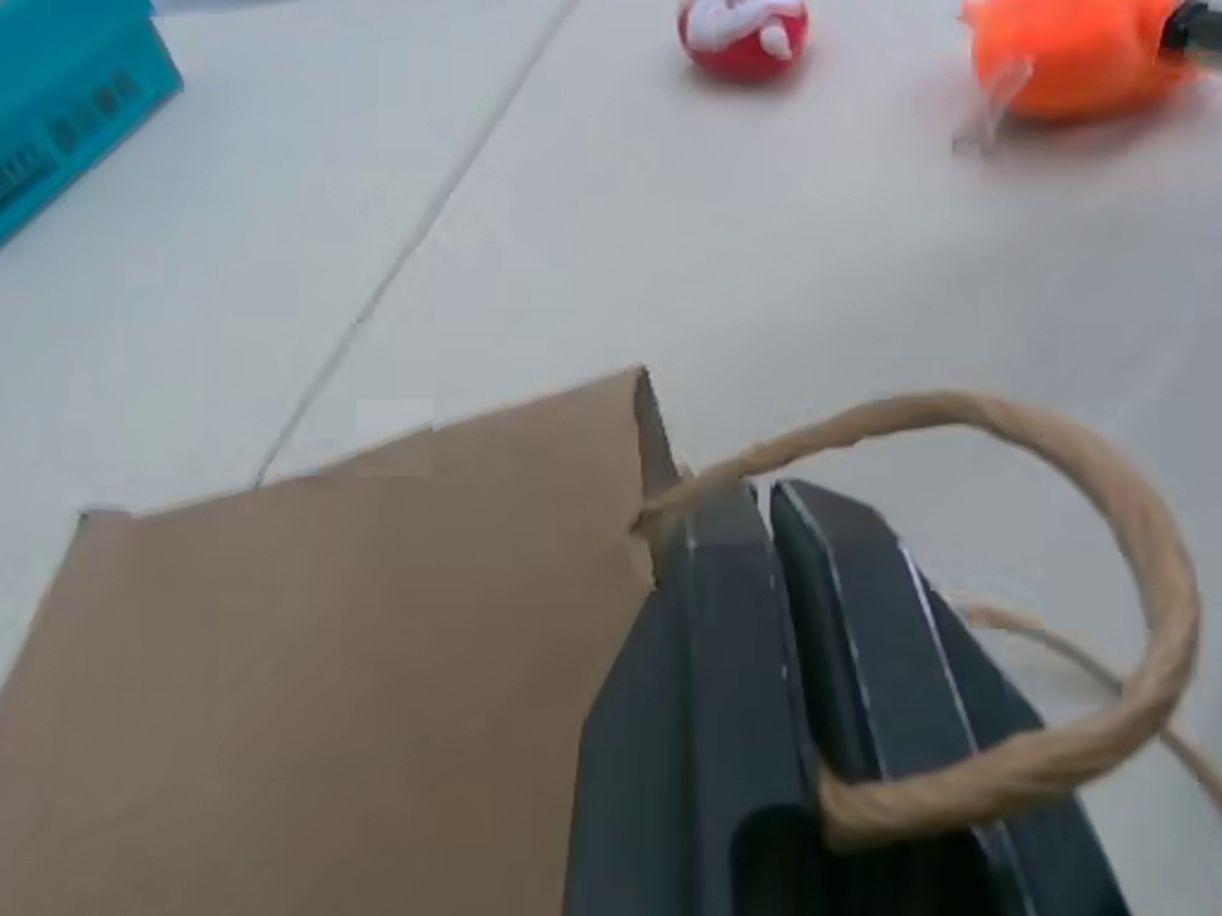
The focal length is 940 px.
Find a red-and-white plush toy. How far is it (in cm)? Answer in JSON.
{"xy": [740, 29], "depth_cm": 44.0}
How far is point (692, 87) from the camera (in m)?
0.47
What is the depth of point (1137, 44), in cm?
33.6
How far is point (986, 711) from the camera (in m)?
0.06
